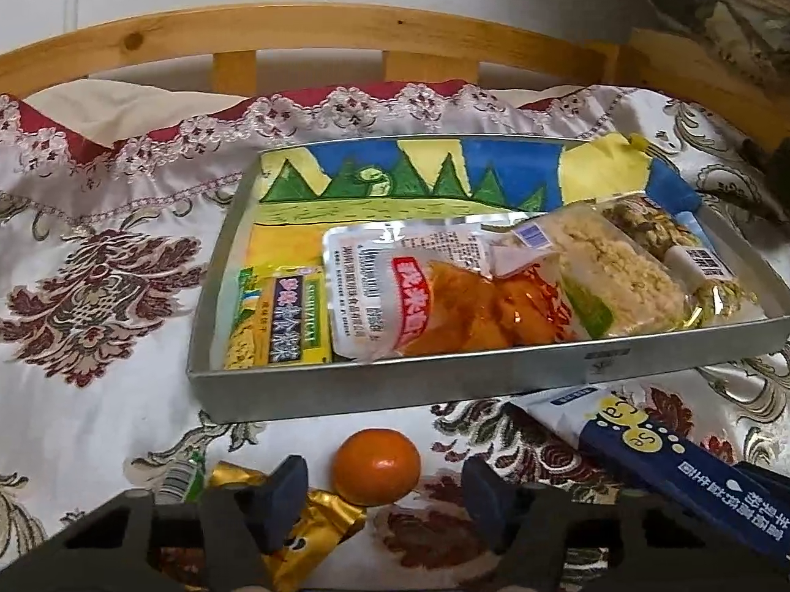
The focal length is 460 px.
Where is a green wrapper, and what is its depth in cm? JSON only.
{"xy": [185, 477], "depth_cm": 16.6}
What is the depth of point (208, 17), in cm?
33.8
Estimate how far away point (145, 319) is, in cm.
23.6
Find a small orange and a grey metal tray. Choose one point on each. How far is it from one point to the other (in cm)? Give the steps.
Small orange: pixel (376, 466), depth ≈ 16.0 cm
Grey metal tray: pixel (504, 370), depth ≈ 18.8 cm
Difference in the image plane ≈ 6.3 cm
Depth difference = 18.8 - 16.0 = 2.8 cm
Straight-line distance = sqrt(difference in the image plane^2 + depth difference^2) = sqrt(6.3^2 + 2.8^2) = 6.9 cm
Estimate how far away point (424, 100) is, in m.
0.380
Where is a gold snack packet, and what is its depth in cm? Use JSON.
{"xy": [314, 535], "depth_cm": 15.3}
